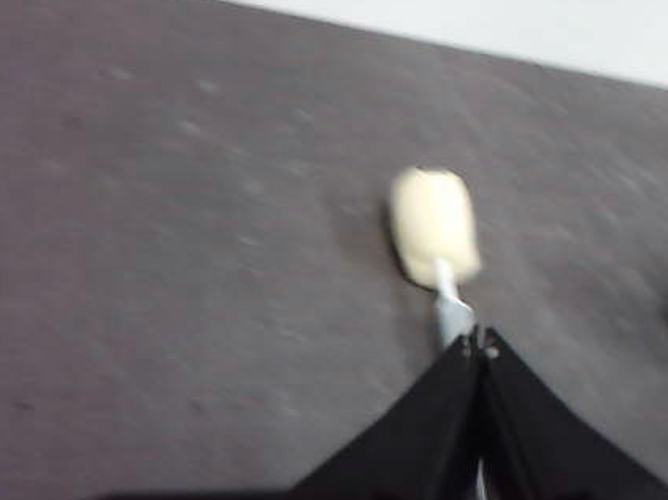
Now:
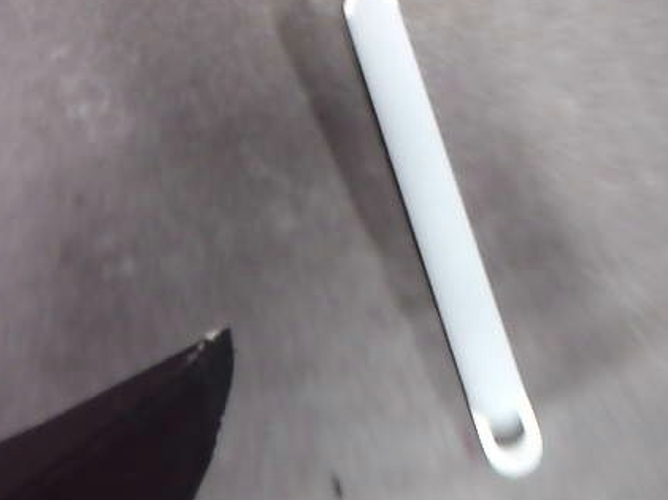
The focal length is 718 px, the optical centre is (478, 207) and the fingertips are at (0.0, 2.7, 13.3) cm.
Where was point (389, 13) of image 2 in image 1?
[467, 315]
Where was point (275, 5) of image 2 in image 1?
[393, 311]
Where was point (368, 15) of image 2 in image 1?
[456, 313]
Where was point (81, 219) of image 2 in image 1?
[272, 383]
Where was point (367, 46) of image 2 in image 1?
[450, 329]
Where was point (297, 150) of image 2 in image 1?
[394, 377]
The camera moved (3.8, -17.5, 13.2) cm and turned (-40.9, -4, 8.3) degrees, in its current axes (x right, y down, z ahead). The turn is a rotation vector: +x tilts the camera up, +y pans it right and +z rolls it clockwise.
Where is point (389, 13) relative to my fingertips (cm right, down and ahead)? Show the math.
Same point in image 1: (467, 315)
Lens distortion: small
With the camera's turn undone = (467, 315) rotated by (40.9, 4, -8.3) degrees = (497, -250)
Shift in y = -250 − 13 = -263 px
Pixels from centre = -250 − 207 = -457 px
Depth = (focal length × move down − pixels from centre × move ahead) / shift = (718 × (-17.5) − (-457) × 13.2) / (-263) = (-12565 − (-6032.4)) / (-263) = -6532.6 / (-263) = 24.8 cm
Right of the camera = (x − centre x) × depth / focal length = (389 − 478) × 24.8 / 718 = -3.1 cm
Down from the camera = (y − centre y) × depth / focal length = (13 − 207) × 24.8 / 718 = -6.7 cm
From the fingertips = (right, down, depth) − fingertips = (-3.1, -6.7, 24.8) − (0.0, 2.7, 13.3) = (-3.1, -9.4, 11.5) cm
If I closed now, would that point be between the fingertips? no
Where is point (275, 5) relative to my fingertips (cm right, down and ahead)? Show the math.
Same point in image 1: (393, 311)
Lens distortion: small
With the camera's turn undone = (393, 311) rotated by (40.9, 4, -8.3) degrees = (411, -240)
Shift in y = -240 − 5 = -245 px
Pixels from centre = -240 − 207 = -447 px
Depth = (focal length × move down − pixels from centre × move ahead) / shift = (718 × (-17.5) − (-447) × 13.2) / (-245) = (-12565 − (-5900.4)) / (-245) = -6664.6 / (-245) = 27.2 cm
Right of the camera = (x − centre x) × depth / focal length = (275 − 478) × 27.2 / 718 = -7.7 cm
Down from the camera = (y − centre y) × depth / focal length = (5 − 207) × 27.2 / 718 = -7.7 cm
From the fingertips = (right, down, depth) − fingertips = (-7.7, -7.7, 27.2) − (0.0, 2.7, 13.3) = (-7.7, -10.4, 13.9) cm
If I closed now, would that point be between the fingertips? no
